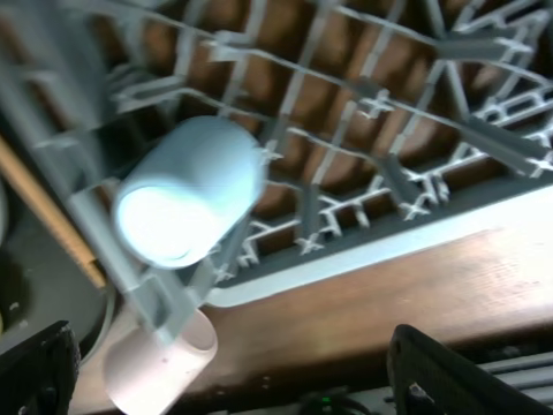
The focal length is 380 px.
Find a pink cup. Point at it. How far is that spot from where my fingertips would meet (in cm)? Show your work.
Where the fingertips would meet: pixel (226, 343), depth ≈ 9.5 cm
Pink cup: pixel (152, 369), depth ≈ 30.4 cm
Ahead = object depth - fingertip depth = 30.4 - 9.5 = 20.9 cm
Right of the fingertips ≈ -6.1 cm
Down from the fingertips ≈ 9.8 cm
Distance = sqrt(ahead^2 + right^2 + down^2) = sqrt(20.9^2 + (-6.1)^2 + 9.8^2) = 23.9 cm
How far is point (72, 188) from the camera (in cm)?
20.6
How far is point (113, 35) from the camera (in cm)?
25.7
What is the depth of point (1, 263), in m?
0.373
